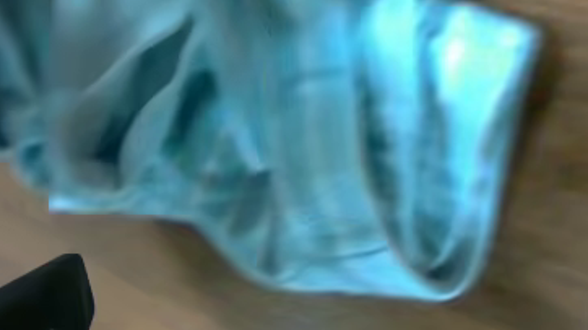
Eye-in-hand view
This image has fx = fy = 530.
(1) Identify whether the garment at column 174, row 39 is left or right of the gripper in the image.
Solution: left
(2) How far to go forward till I'm level with the garment (centimeters)?
Solution: 5.0 cm
